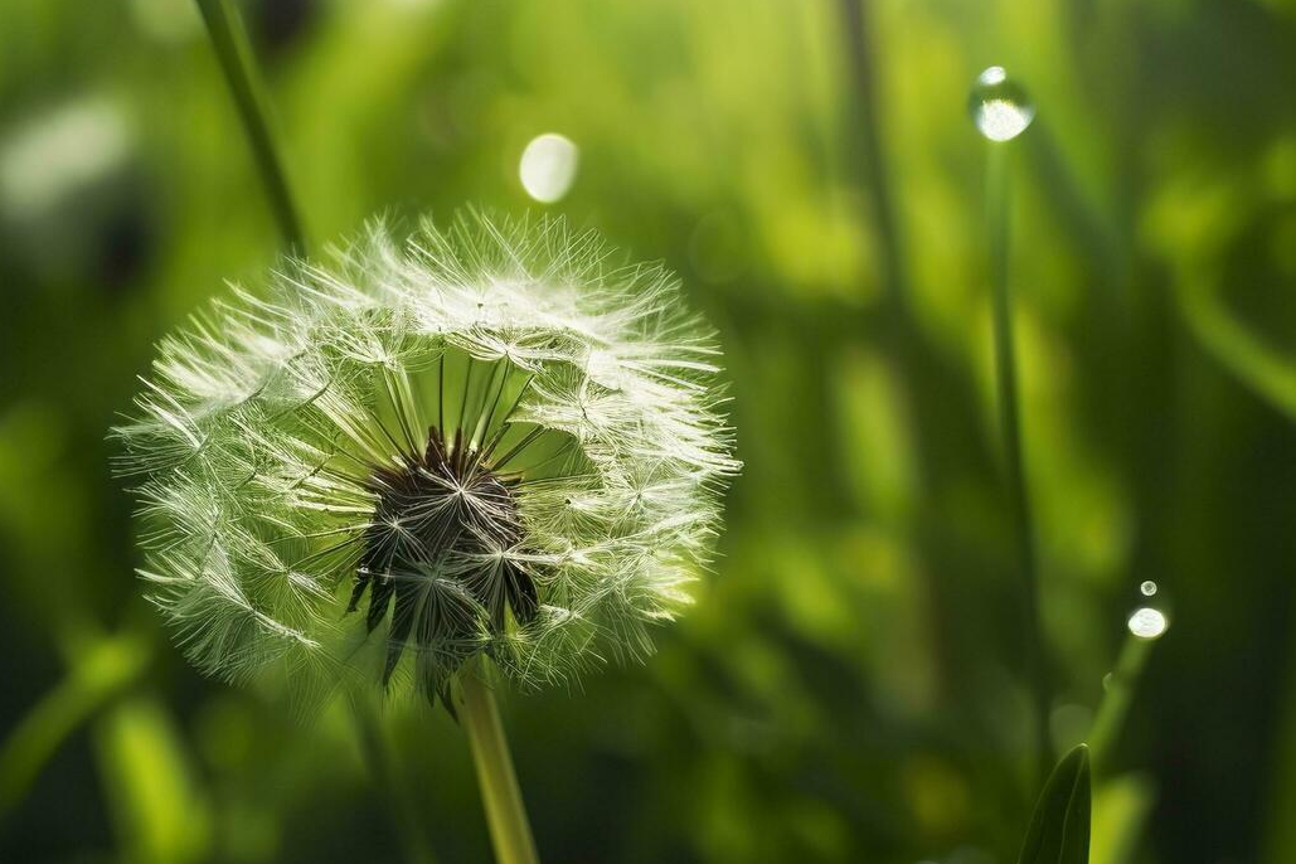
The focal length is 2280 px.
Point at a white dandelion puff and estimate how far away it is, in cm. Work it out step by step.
Position in the image: (430, 460)
Opposite edges: (139, 509), (721, 412)
Size in the image = √((721 − 139)² + (509 − 412)²) = 590 px
True size ≈ 4.4 cm
Distance from the camera = focal length × true size / size in the image = 2280 × 4.4 / 590 = 17.0 cm
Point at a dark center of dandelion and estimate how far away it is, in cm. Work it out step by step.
Position in the image: (442, 559)
Opposite edges: (441, 430), (441, 695)
Size in the image = 695 − 430 = 265 px
True size ≈ 1.8 cm
Distance from the camera = focal length × true size / size in the image = 2280 × 1.8 / 265 = 15.5 cm
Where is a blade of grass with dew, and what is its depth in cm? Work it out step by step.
Position in the image: (1013, 440)
Opposite edges: (991, 140), (1044, 775)
Size in the image = √((1044 − 991)² + (775 − 140)²) = 637 px
True size ≈ 5.0 cm
Distance from the camera = focal length × true size / size in the image = 2280 × 5.0 / 637 = 17.9 cm
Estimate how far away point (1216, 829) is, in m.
0.223
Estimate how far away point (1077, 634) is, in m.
0.245
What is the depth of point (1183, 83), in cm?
25.2
